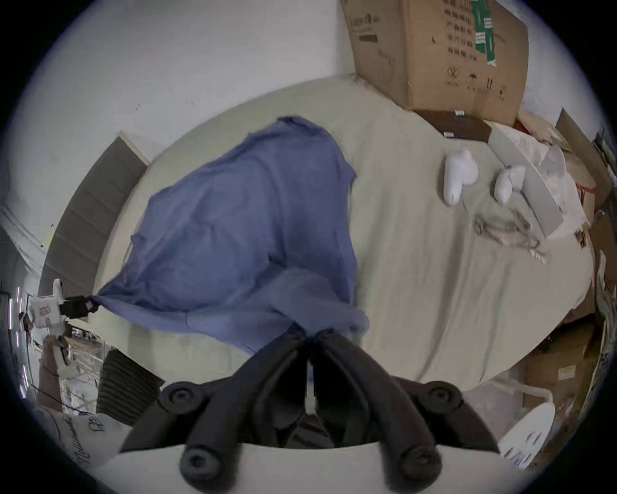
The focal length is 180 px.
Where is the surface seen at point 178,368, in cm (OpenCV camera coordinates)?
(-22.2, 20.7, 21.5)

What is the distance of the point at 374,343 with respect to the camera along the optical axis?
17.7cm

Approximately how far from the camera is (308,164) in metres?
0.303

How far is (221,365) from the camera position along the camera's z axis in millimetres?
208

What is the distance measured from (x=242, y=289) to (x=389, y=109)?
0.567 metres

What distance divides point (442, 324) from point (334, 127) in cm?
44.6

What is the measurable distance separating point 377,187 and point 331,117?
291 millimetres

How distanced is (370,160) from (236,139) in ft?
1.408

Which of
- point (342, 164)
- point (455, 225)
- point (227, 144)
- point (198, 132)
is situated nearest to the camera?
point (455, 225)

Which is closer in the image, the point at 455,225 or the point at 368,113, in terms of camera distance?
the point at 455,225

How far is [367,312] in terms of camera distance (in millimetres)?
193

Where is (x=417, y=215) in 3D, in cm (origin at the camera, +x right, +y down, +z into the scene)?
(15.8, -4.6, 23.2)

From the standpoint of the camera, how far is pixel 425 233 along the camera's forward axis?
0.218 meters

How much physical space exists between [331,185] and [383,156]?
12.6 cm

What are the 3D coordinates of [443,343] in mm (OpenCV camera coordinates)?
(156, 110, 153)

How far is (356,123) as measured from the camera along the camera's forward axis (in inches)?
14.57

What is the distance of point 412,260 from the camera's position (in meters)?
0.207

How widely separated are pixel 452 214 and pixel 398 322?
18.2cm

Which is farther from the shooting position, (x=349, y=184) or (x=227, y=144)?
(x=227, y=144)

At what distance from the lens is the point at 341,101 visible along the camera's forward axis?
0.454 metres

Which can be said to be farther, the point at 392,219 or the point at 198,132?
the point at 198,132

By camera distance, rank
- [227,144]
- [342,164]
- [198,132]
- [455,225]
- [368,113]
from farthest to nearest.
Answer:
[198,132], [227,144], [368,113], [342,164], [455,225]

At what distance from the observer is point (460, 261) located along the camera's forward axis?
0.187 metres
